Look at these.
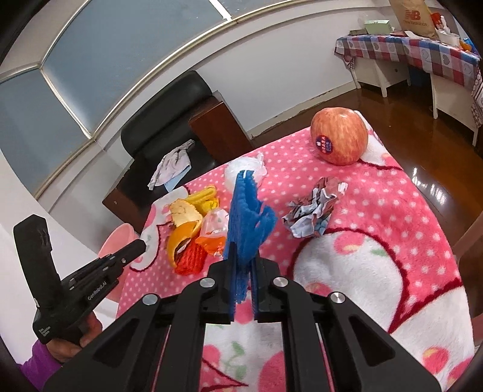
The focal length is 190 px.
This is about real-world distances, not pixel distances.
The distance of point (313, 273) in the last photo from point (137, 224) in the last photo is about 114.5 cm.
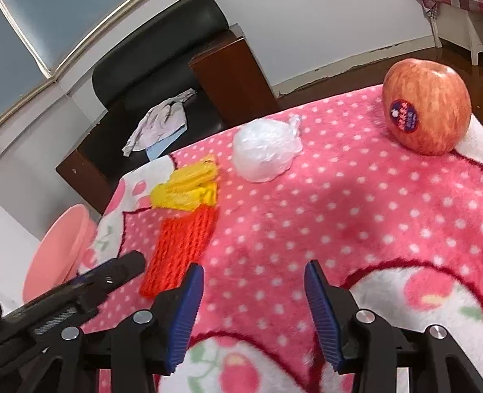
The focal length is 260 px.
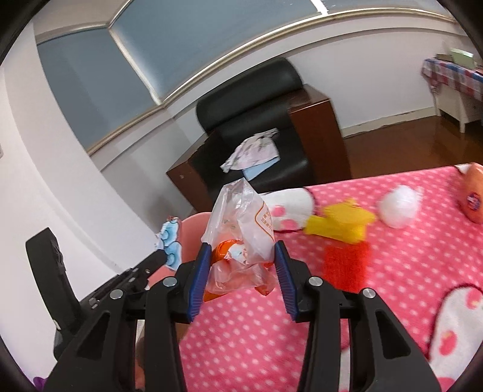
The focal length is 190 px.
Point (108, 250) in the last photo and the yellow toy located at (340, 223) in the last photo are 98.2 cm apart.
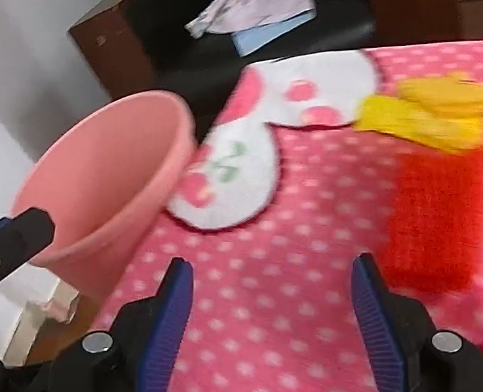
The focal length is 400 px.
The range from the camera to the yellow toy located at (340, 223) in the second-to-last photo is 23.0 cm.
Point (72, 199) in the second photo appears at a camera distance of 129.2 cm.
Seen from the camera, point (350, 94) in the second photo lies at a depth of 26.0 cm.
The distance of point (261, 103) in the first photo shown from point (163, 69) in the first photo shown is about 85.4 cm.
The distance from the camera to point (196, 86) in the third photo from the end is 114.5 cm.
